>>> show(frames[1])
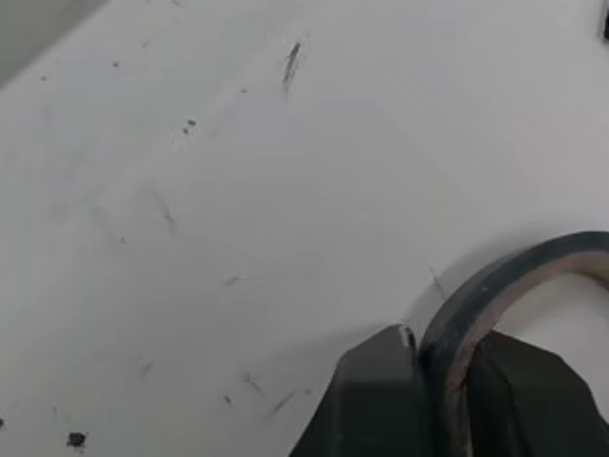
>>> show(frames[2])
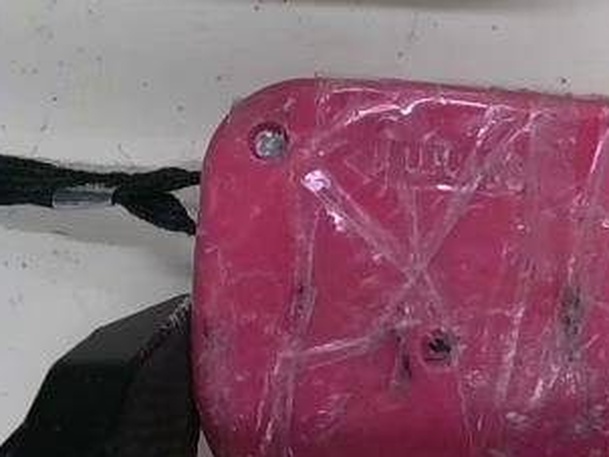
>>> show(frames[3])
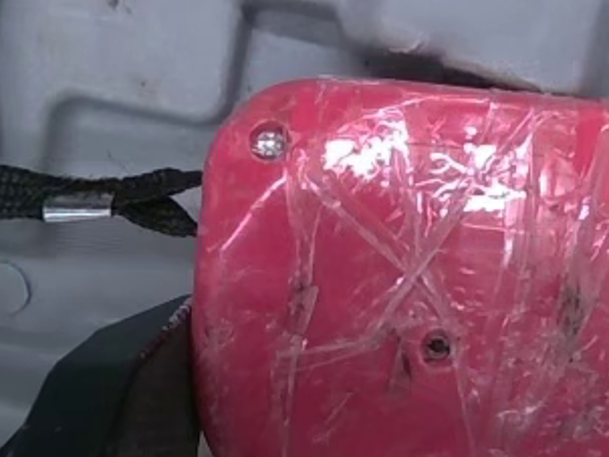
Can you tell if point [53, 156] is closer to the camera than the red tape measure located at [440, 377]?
no

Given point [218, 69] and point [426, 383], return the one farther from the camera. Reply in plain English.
Point [218, 69] is farther.

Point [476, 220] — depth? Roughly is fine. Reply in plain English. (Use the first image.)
That's 106 mm.

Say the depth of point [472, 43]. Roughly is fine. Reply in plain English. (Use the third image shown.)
Point [472, 43] sits about 95 mm away.

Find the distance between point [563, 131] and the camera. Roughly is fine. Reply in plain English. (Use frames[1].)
Point [563, 131] sits about 109 mm away.

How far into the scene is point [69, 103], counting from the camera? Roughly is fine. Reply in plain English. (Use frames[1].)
The depth is 106 mm.

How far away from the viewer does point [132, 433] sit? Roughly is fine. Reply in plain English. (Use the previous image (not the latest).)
Roughly 72 mm.

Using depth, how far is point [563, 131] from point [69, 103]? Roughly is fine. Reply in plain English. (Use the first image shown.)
That's roughly 67 mm.

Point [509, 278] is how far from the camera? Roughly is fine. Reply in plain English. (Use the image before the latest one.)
Roughly 85 mm from the viewpoint.

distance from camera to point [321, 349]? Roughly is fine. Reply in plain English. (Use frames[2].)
Estimated at 86 mm.

